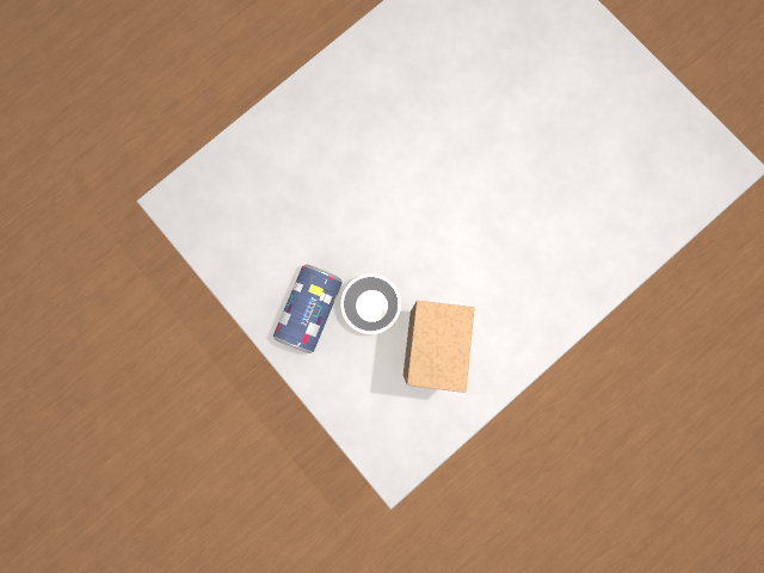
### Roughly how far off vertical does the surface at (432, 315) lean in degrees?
90°

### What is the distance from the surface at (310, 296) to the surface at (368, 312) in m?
0.102 m

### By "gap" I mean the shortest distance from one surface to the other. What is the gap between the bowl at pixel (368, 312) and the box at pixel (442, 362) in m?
0.016 m

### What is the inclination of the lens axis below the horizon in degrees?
83°

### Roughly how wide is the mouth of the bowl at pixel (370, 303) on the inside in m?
0.081 m

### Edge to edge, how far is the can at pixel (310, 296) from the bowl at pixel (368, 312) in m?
0.010 m

